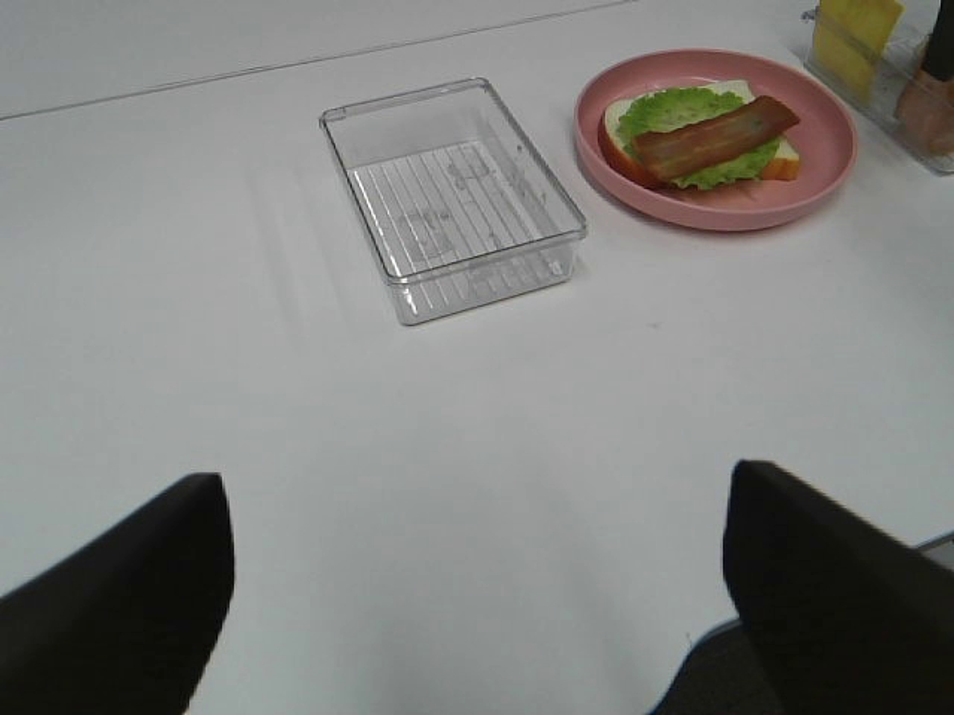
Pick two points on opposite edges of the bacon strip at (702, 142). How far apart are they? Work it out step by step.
Physical size ≈ 12.3 cm
Edges: (641, 162), (793, 114)
Apparent size = √((793 − 641)² + (162 − 114)²) = 159 px
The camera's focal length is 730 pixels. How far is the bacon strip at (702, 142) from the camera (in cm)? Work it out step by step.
Distance = focal length × physical size ÷ apparent size = 730 × 12.3 ÷ 159 = 56.5 cm
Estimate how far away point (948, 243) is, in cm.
51.8
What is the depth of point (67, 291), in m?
0.493
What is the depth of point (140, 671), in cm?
9.1
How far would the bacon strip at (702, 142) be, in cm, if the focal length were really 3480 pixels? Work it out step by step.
Distance = focal length × physical size ÷ apparent size = 3480 × 12.3 ÷ 159 = 269.2 cm
